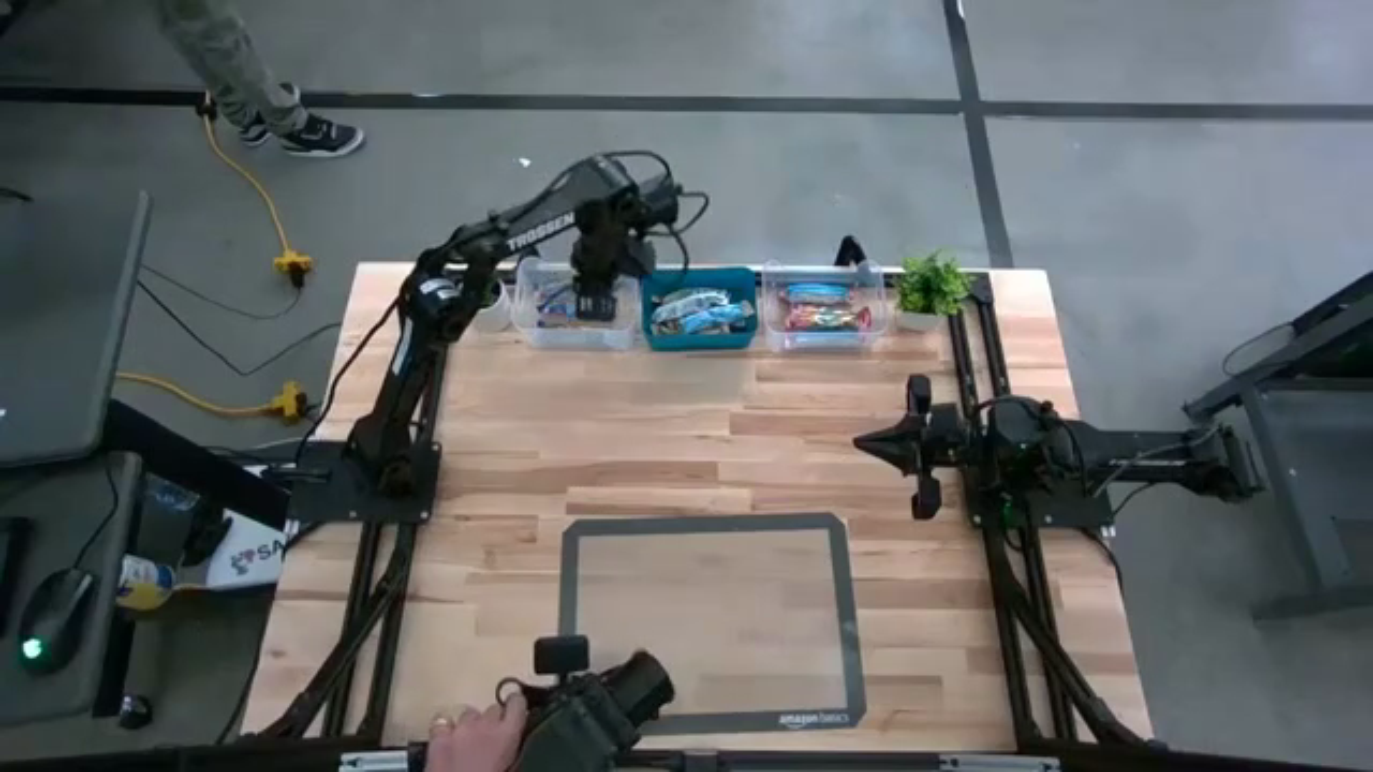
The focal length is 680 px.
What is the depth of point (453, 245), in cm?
76.7
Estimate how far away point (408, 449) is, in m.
0.93
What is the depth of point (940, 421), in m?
0.82
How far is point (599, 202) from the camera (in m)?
0.81
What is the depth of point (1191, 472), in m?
0.88
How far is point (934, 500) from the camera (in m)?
0.83
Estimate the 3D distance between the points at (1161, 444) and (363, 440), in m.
1.02
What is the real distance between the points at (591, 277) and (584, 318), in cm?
6.8
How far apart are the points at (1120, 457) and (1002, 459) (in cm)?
13.9
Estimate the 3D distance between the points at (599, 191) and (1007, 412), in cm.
54.4
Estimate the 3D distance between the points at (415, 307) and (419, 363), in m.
0.08
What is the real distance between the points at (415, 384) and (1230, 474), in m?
1.02
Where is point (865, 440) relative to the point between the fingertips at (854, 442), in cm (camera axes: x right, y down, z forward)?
1.2, -0.4, -0.8
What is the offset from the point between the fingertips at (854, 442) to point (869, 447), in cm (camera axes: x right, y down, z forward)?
1.6, 0.4, -1.5
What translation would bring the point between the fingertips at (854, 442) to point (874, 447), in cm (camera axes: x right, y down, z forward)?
2.1, 0.4, -1.6
